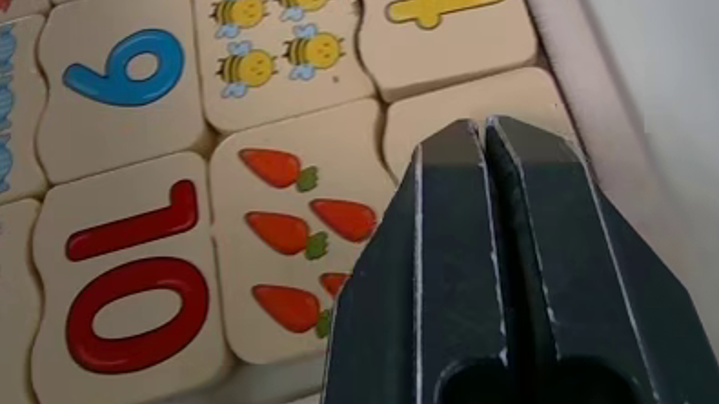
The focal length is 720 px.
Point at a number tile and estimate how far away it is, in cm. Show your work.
Pixel: (304, 186)
Endpoints: (291, 121), (321, 348)
Apparent size = √((321 − 291)² + (348 − 121)²) = 229 px
Physical size ≈ 3.5 cm
Depth = focal length × physical size ÷ apparent size = 720 × 3.5 ÷ 229 = 11.0 cm
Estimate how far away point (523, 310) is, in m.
0.066
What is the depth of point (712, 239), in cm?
10.5
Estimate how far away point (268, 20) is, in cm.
12.5
